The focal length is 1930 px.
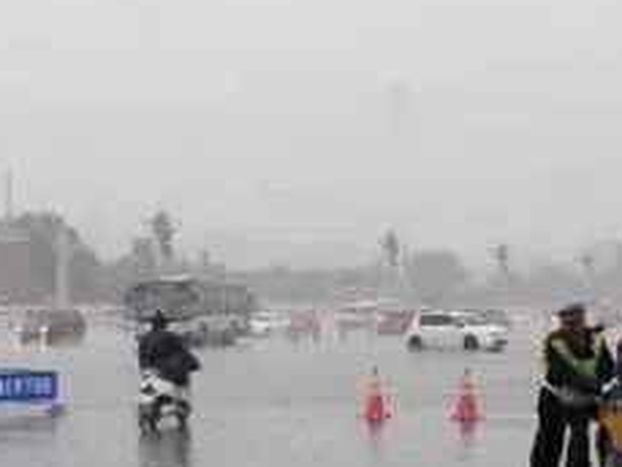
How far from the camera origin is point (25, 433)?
21585 millimetres

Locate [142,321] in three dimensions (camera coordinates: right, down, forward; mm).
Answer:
(-5595, 2934, 63818)

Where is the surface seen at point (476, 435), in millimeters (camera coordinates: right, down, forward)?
(1795, 2196, 21003)

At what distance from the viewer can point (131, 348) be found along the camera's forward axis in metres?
61.1

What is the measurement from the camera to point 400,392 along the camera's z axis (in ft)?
105

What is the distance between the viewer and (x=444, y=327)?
61.2m

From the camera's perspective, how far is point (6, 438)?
20721 millimetres

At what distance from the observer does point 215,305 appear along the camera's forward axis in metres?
71.5

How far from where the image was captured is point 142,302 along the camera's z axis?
70113 mm

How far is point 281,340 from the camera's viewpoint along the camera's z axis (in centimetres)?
7402

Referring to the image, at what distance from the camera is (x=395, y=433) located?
2156 centimetres
